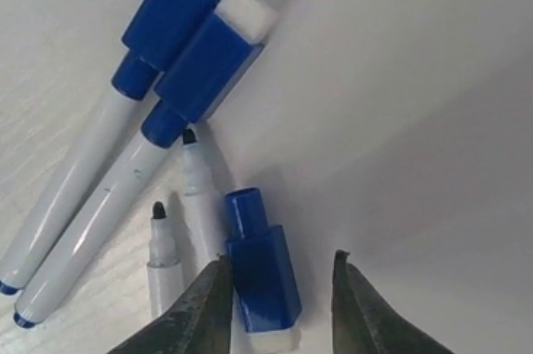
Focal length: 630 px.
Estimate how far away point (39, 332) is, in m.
0.184
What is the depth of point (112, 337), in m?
0.178
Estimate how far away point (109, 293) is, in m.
0.174
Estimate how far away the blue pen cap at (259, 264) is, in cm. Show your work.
Actual size ≈ 3.6 cm
Endpoints: (242, 191), (276, 330)
Apparent size = √((276 − 242)² + (330 − 191)²) = 143 px
Depth = focal length × actual size ÷ apparent size = 630 × 3.6 ÷ 143 = 15.9 cm
